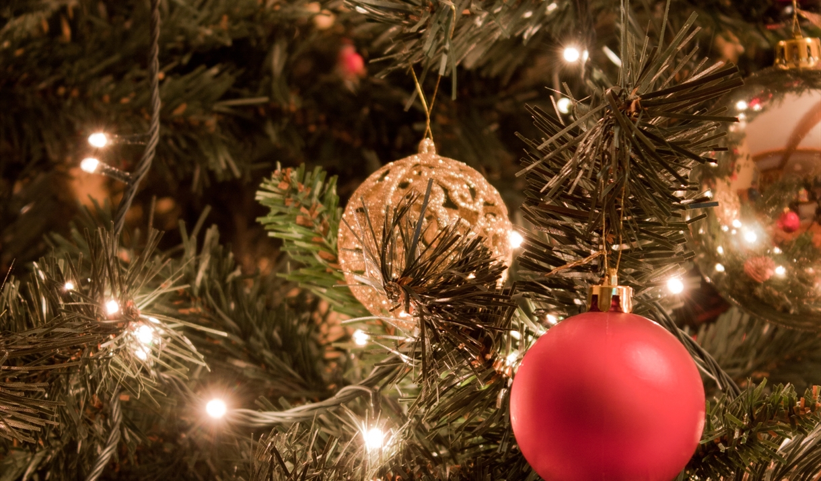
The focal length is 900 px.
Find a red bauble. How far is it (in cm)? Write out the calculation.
Pixel: (608, 401)
Edges: (511, 401), (702, 402)
Size in the image = √((702 - 511)² + (402 - 401)²) = 191 px
Physical size ≈ 5.3 cm
Depth = focal length · physical size / size in the image = 900 · 5.3 / 191 = 25.0 cm
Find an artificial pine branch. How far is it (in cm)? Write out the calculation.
Pixel: (309, 231)
Edges: (278, 166), (340, 312)
Size in the image = √((340 - 278)² + (312 - 166)²) = 159 px
Physical size ≈ 6.9 cm
Depth = focal length · physical size / size in the image = 900 · 6.9 / 159 = 39.1 cm
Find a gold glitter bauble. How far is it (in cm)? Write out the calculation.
Pixel: (439, 212)
Edges: (339, 247), (490, 185)
Size in the image = √((490 - 339)² + (247 - 185)²) = 163 px
Physical size ≈ 6.0 cm
Depth = focal length · physical size / size in the image = 900 · 6.0 / 163 = 33.1 cm
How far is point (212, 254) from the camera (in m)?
0.415
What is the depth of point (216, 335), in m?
0.403
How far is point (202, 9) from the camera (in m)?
0.465
